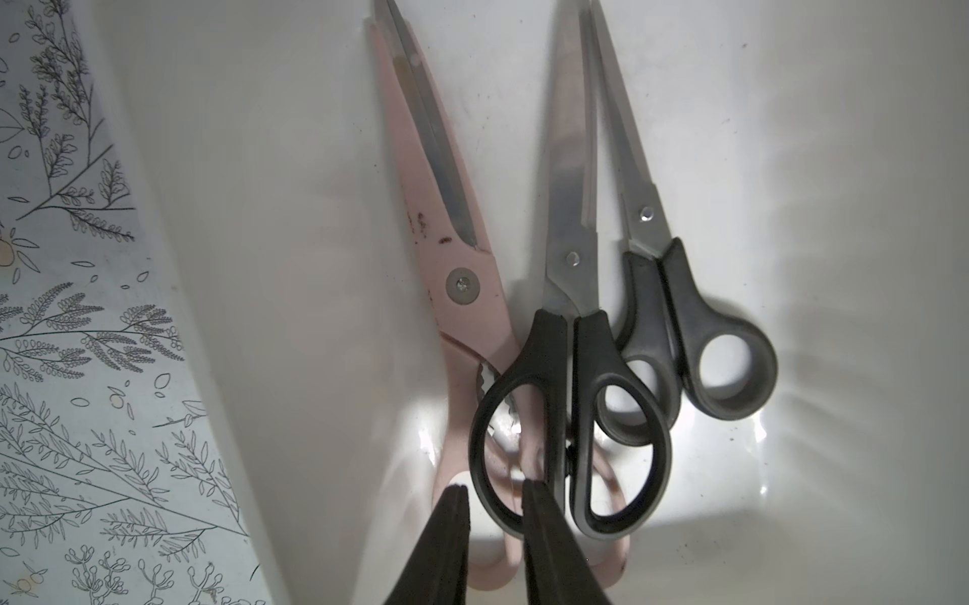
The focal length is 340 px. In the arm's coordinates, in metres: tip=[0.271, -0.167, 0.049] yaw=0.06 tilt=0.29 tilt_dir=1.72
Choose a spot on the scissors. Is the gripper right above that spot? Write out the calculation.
Scissors: at (674, 324)
Going straight down, the gripper lands at: (493, 431)
Offset right in the image ≈ 0.061 m
Offset up in the image ≈ 0.038 m
Image right, in the arm's axes = (cos(yaw), sin(yaw)) = (cos(0.06), sin(0.06)) = (0.998, 0.060)
Image up, in the arm's axes = (-sin(yaw), cos(yaw)) = (-0.060, 0.998)
Move = offset right × image right + offset up × image up = 0.061 × (0.998, 0.060) + 0.038 × (-0.060, 0.998) = (0.059, 0.042) m
Target = tip + move = (0.271, -0.167) + (0.059, 0.042) = (0.330, -0.125) m
Length of the move = √(0.059² + 0.042²) = 0.072 m
Lined up (within 0.02 m)? 0.072 ≥ 0.02, so no
